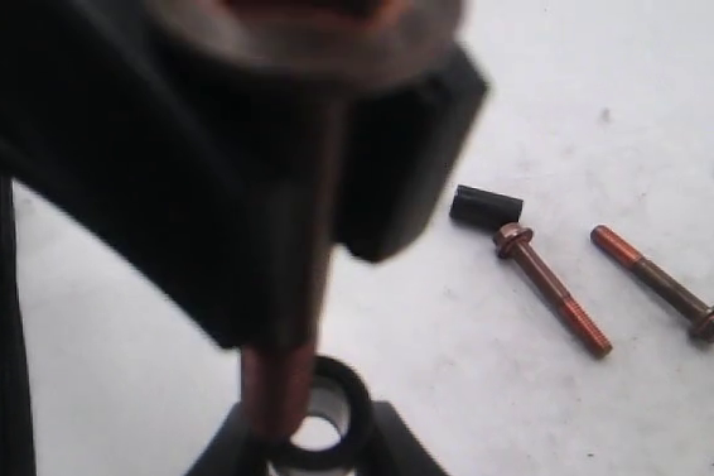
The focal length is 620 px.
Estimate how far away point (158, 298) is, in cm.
30.1
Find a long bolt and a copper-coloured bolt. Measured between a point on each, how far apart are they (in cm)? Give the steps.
Long bolt: at (606, 239), depth ≈ 31.1 cm
Copper-coloured bolt: at (514, 239), depth ≈ 30.4 cm
Difference across the image ≈ 4.8 cm
Depth difference = 31.1 − 30.4 = 0.7 cm
Total distance = √(difference across the image² + depth difference²) = √(4.8² + 0.7²) = 4.9 cm
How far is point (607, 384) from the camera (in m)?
0.271
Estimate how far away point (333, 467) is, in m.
0.096
